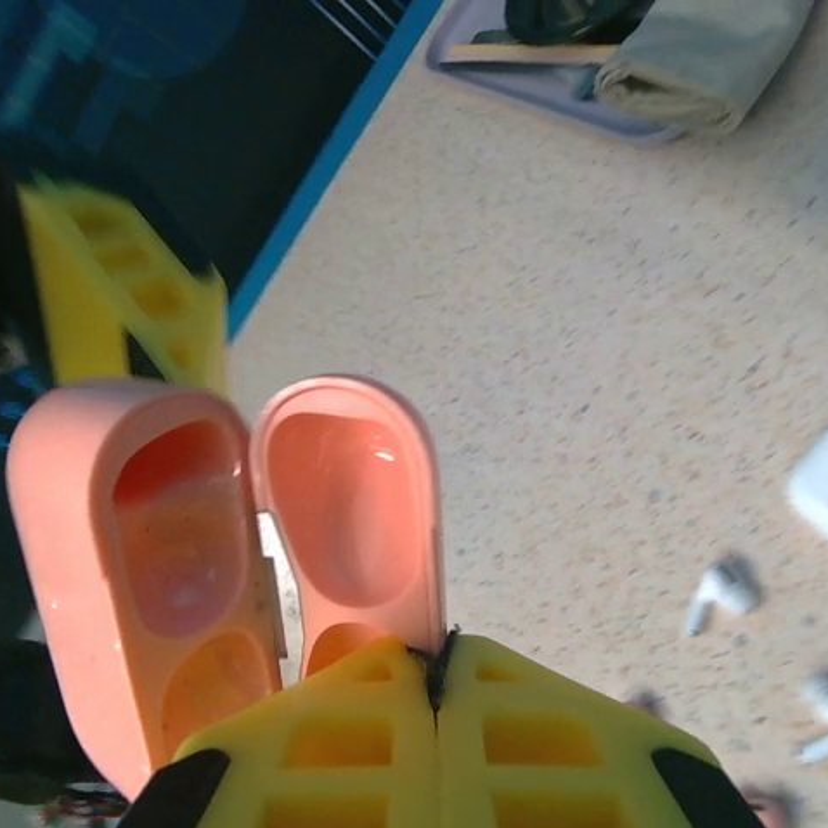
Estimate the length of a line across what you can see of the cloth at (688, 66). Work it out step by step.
True size ~ 8.0 cm
Endpoints: (603, 66), (778, 66)
Apparent size = 778 - 603 = 175 px
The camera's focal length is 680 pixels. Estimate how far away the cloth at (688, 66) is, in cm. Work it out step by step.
Depth = focal length * true size / apparent size = 680 * 8.0 / 175 = 31.1 cm
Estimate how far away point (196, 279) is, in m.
0.132
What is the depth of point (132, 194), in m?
0.143
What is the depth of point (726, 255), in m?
0.331
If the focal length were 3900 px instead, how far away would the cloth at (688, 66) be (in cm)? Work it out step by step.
Depth = focal length * true size / apparent size = 3900 * 8.0 / 175 = 178.3 cm
